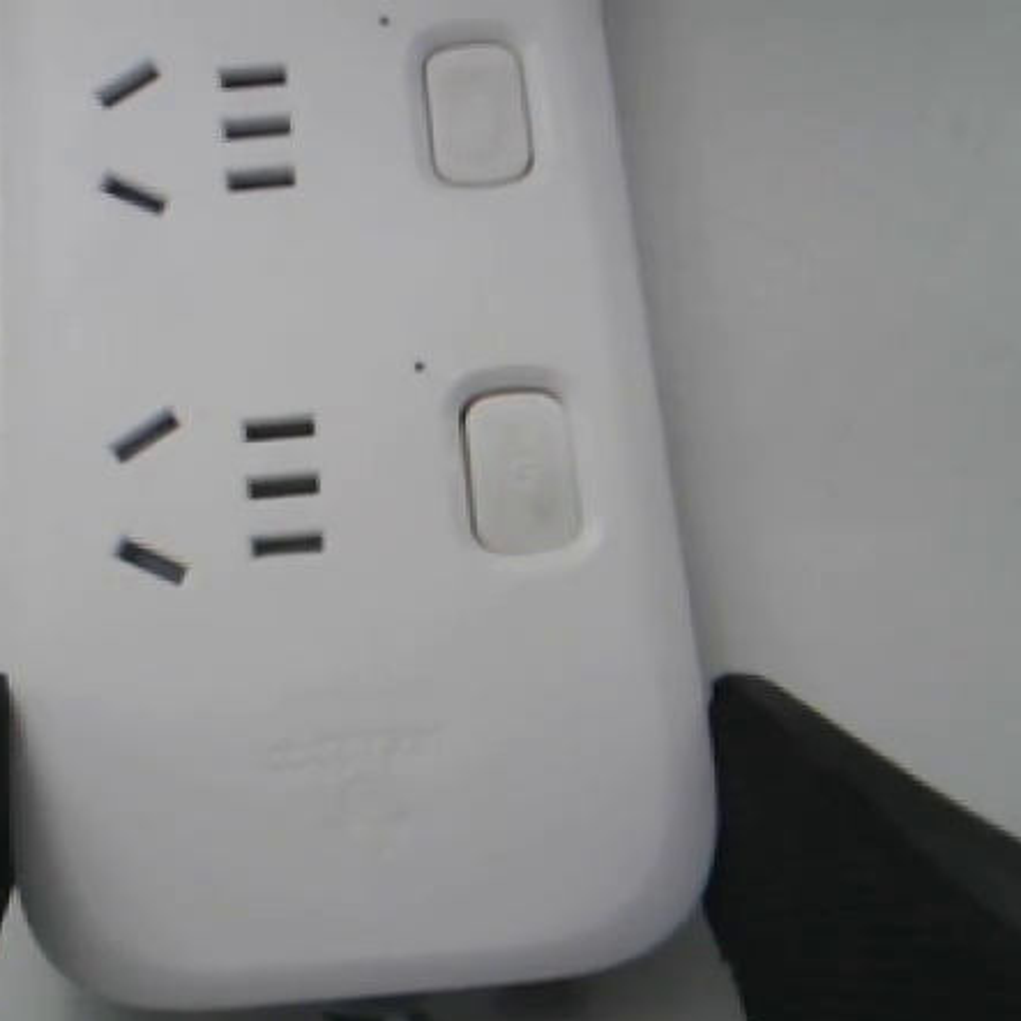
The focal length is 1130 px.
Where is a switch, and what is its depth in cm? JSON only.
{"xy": [515, 432], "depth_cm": 11.5}
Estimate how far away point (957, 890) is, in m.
0.077
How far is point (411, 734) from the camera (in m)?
0.110
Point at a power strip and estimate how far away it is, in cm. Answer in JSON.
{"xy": [356, 667], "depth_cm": 11.1}
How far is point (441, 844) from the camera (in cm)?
10.8
